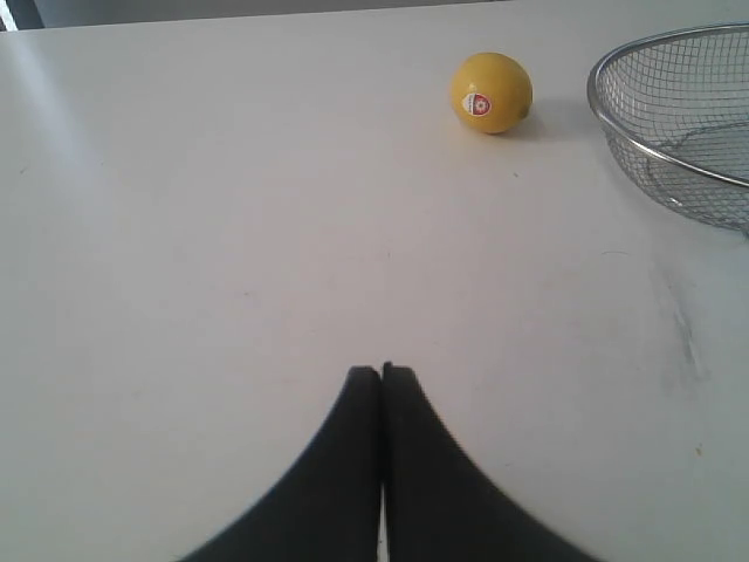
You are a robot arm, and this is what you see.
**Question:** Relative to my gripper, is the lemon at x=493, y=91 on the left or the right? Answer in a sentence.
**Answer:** Compared with the jaws, the lemon at x=493, y=91 is off to the right.

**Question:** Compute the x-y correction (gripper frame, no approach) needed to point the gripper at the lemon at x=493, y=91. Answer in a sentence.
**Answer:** The in-plane displacement from the gripper axis to the lemon at x=493, y=91 amounts to 8.4 cm right and 3.6 cm up.

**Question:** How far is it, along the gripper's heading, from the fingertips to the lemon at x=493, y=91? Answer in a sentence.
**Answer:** The gripper's remaining advance to be level with the lemon at x=493, y=91 is 32.7 cm.

